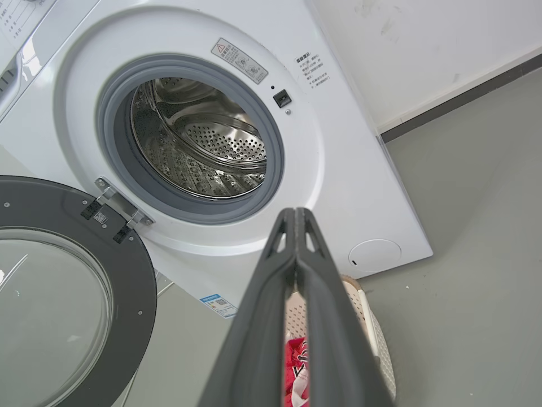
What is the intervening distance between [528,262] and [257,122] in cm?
56.5

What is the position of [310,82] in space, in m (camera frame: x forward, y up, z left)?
(0.395, 0.173, -0.056)

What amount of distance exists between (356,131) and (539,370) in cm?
45.9

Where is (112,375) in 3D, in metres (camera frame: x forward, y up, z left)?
(0.538, -0.321, 0.296)

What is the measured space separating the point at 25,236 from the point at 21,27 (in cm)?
32.1

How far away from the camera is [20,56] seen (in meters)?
0.439

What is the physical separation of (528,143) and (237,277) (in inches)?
32.11

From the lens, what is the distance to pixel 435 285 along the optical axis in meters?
0.570

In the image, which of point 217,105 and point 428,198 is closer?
point 428,198

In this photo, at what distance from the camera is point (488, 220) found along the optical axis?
0.590 meters

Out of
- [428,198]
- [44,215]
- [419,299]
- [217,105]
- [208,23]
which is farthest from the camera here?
[217,105]

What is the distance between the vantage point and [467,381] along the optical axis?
0.431 m

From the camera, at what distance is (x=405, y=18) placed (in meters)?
0.800

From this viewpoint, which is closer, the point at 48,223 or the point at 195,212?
the point at 48,223

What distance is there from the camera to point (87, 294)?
531mm

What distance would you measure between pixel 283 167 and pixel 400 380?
44.6cm

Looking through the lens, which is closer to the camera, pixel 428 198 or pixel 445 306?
pixel 445 306

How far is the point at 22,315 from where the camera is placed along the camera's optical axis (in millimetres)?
470

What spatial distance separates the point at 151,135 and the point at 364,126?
0.518 m

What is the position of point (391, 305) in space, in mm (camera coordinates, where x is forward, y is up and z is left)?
(601, -225, -265)

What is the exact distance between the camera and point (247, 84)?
1.413ft

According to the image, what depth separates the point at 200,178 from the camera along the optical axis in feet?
2.507

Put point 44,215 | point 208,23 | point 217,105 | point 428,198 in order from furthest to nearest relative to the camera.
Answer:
point 217,105, point 428,198, point 44,215, point 208,23
